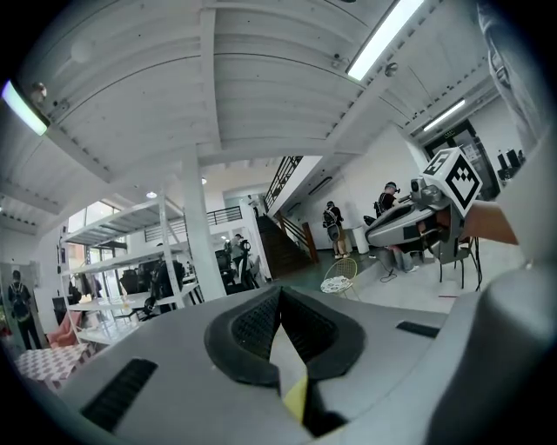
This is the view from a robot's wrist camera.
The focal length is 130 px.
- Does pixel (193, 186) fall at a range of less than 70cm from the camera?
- nope
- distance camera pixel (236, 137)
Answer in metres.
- 1.708m
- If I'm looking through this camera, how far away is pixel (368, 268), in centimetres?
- 201.4cm
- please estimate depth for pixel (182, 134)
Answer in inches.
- 51.1in
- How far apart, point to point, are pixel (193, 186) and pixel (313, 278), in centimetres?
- 259.2cm
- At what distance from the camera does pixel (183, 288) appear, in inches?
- 41.2in
